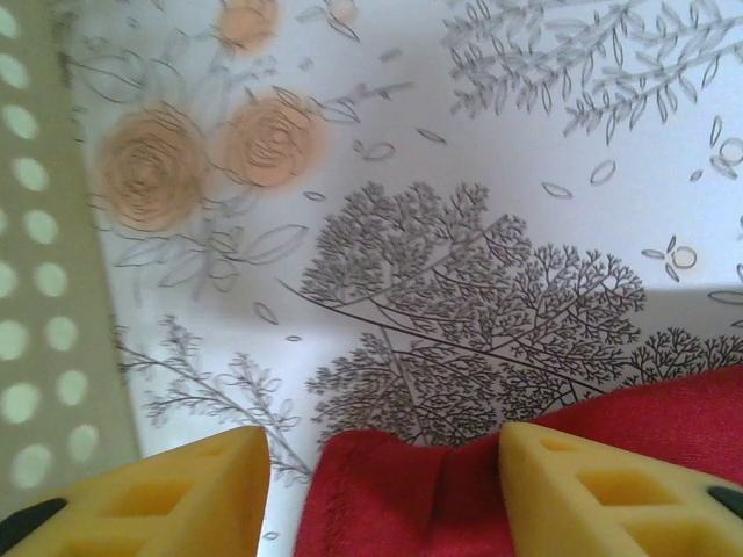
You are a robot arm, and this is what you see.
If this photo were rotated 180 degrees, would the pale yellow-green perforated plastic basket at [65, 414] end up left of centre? no
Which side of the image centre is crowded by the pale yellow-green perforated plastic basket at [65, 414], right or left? left
